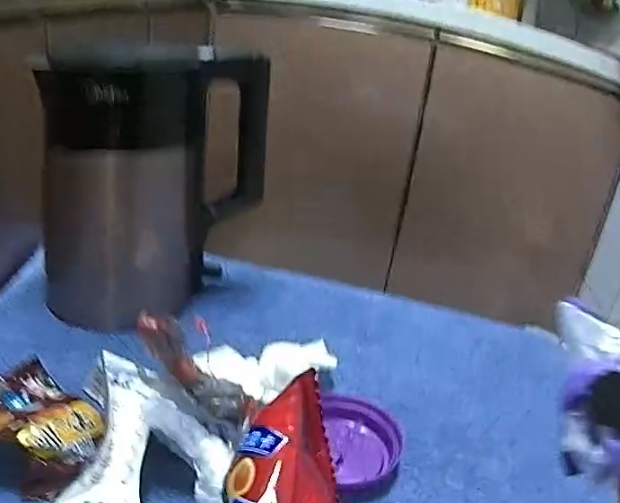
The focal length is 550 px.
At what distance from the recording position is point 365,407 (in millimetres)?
395

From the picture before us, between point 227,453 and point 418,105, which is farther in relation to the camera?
point 418,105

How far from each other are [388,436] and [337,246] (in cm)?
88.5

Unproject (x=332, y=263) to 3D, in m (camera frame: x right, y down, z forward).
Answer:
(0.051, 0.026, 1.264)

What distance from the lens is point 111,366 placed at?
0.340 meters

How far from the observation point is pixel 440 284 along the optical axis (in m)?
1.243

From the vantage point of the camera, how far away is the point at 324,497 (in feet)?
0.345

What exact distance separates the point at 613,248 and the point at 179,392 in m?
1.047

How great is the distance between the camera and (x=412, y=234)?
120.6cm

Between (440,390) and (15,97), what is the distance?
502 millimetres

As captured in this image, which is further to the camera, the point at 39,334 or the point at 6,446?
the point at 39,334

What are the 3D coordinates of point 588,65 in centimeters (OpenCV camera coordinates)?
(55.7, -41.1, 98.1)

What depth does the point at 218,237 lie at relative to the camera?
1.281 meters

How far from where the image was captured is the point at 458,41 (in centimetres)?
102.8

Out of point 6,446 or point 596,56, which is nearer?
point 6,446

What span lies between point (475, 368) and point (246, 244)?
2.792 ft

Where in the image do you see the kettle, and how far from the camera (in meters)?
(132, 194), 0.430 meters

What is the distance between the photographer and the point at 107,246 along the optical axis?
1.442 ft
